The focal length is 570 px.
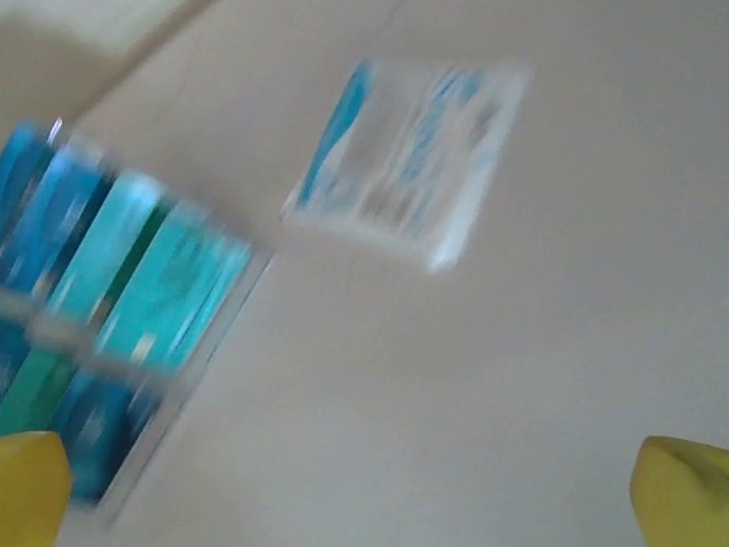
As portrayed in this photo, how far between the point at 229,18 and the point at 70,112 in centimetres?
22.3

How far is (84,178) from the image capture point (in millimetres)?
296

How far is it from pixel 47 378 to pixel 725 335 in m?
0.322

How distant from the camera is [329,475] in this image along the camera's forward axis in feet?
0.866

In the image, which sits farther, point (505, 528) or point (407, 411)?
point (407, 411)

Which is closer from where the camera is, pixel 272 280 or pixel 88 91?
pixel 272 280

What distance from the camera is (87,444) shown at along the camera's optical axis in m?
0.325

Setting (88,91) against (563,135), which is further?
(88,91)

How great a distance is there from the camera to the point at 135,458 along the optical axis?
341 millimetres

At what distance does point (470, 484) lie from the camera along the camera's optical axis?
227mm

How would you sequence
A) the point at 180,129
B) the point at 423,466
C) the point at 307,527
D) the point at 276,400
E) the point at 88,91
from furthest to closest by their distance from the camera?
the point at 88,91 → the point at 180,129 → the point at 276,400 → the point at 307,527 → the point at 423,466

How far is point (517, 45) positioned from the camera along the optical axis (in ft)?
0.864

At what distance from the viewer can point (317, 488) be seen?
10.47 inches

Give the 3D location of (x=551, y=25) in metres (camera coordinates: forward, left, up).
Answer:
(0.256, -0.085, 0.112)

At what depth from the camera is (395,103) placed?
293 millimetres

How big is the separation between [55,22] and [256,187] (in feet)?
0.861

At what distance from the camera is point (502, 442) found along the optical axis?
22.4 centimetres

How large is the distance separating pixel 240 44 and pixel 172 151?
0.090 m

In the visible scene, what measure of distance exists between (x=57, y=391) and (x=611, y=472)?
0.283m

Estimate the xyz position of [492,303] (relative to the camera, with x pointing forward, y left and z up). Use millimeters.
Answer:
(240, -53, -12)

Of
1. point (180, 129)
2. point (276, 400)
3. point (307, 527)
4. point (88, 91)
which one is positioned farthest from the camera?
point (88, 91)

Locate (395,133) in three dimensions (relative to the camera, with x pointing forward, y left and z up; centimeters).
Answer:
(28.8, -1.6, 7.1)

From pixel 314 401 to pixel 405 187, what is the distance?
11.3cm
